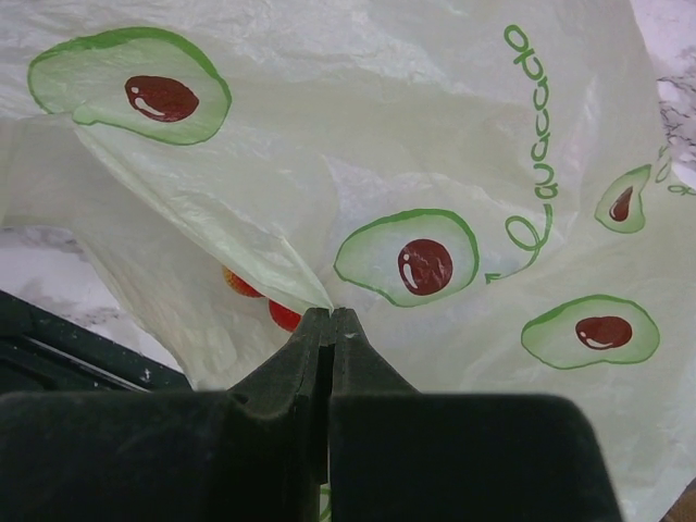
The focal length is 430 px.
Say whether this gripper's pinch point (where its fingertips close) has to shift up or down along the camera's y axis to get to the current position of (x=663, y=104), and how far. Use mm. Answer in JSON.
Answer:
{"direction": "up", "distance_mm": 139}

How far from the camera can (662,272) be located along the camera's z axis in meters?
0.29

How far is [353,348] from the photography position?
10.3cm

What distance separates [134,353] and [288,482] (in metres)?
0.28

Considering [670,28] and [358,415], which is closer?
[358,415]

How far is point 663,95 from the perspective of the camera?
0.32m

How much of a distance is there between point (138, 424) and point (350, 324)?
9.3cm

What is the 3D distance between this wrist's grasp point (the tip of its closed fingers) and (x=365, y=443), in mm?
118

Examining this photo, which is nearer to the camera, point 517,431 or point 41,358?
point 517,431

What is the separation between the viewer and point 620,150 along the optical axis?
0.890 ft

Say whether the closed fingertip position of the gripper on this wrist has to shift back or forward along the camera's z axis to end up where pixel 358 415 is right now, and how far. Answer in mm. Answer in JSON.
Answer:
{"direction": "back", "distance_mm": 116}

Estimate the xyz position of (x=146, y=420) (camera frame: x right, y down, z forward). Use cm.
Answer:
(-1.6, 1.2, 3.3)

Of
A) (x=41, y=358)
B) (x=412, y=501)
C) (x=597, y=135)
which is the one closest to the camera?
(x=412, y=501)

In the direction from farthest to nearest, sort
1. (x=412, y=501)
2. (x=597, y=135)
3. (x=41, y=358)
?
(x=41, y=358)
(x=597, y=135)
(x=412, y=501)

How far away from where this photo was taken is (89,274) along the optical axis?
0.29m

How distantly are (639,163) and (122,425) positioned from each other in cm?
32.7

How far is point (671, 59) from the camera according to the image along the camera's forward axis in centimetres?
31.8

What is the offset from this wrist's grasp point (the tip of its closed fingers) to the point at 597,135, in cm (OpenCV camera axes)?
(16.2, -10.0, 11.8)

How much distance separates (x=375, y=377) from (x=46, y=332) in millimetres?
304

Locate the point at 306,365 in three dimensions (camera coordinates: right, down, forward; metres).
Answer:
(-0.010, 0.022, 0.093)

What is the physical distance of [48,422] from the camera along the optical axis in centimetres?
3.3

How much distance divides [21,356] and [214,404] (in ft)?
1.12

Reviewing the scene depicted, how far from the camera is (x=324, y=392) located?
3.48 inches

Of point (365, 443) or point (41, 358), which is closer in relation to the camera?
point (365, 443)

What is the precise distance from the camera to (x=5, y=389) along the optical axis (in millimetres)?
290

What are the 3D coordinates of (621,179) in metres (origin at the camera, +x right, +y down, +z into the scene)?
(0.176, -0.054, 0.275)
